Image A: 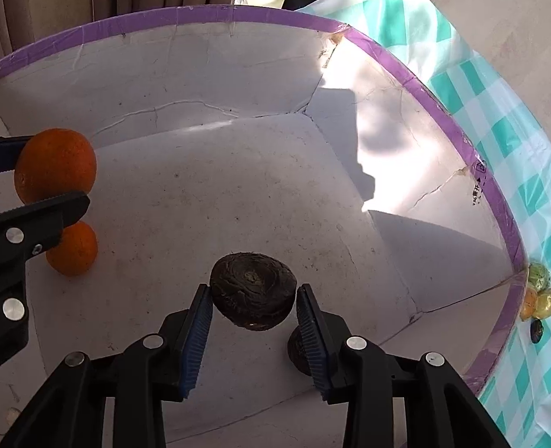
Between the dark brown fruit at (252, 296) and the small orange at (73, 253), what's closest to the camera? dark brown fruit
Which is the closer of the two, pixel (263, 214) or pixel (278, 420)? pixel (278, 420)
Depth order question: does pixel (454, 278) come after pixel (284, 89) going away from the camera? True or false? False
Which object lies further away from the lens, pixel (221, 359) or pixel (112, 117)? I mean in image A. pixel (112, 117)
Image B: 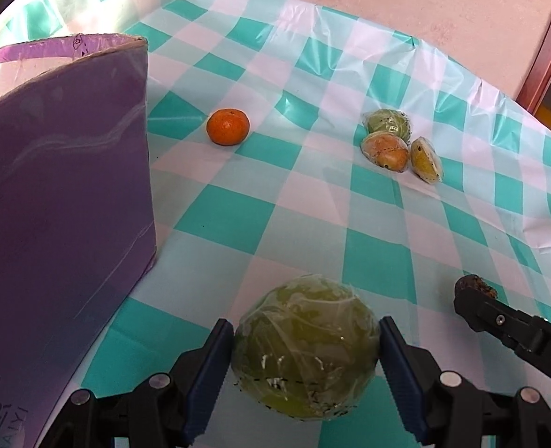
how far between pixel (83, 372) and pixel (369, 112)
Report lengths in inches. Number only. 17
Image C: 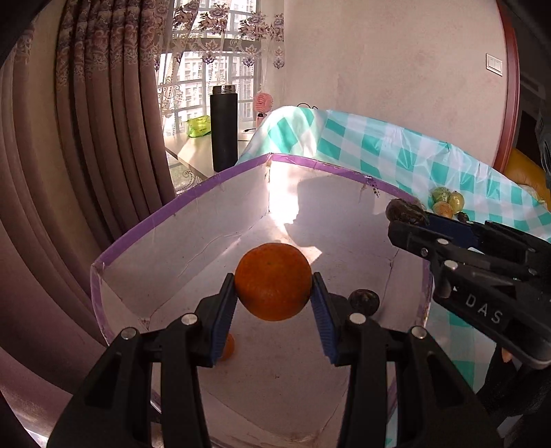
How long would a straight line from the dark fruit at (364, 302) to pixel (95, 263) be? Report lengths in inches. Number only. 11
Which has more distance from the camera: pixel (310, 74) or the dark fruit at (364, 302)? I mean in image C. pixel (310, 74)
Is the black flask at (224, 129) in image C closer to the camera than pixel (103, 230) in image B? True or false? False
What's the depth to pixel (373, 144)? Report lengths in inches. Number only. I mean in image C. 20
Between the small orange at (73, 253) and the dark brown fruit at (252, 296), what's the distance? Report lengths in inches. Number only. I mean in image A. 5
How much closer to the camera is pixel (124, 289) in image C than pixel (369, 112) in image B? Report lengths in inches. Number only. 8
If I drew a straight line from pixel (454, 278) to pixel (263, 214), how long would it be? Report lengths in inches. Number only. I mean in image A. 6
